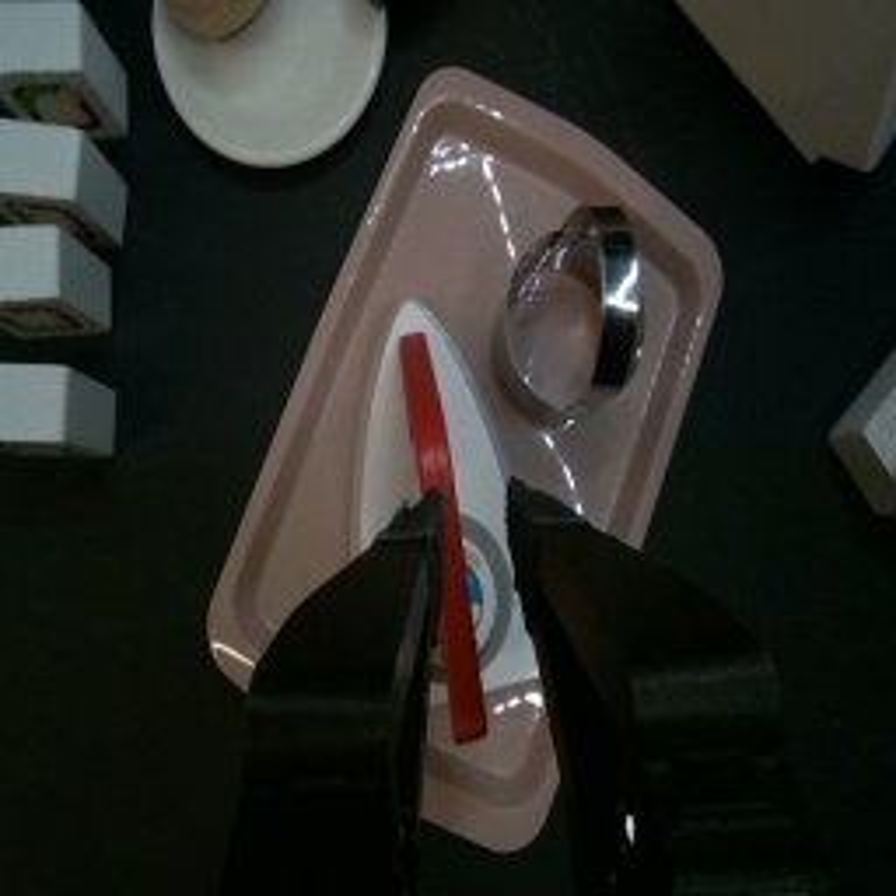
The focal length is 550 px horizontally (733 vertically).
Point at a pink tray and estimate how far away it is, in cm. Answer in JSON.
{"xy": [334, 439], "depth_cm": 23.0}
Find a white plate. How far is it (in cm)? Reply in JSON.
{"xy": [281, 89], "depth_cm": 24.3}
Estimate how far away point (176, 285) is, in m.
0.235
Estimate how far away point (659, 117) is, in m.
0.264
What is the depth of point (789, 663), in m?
0.237
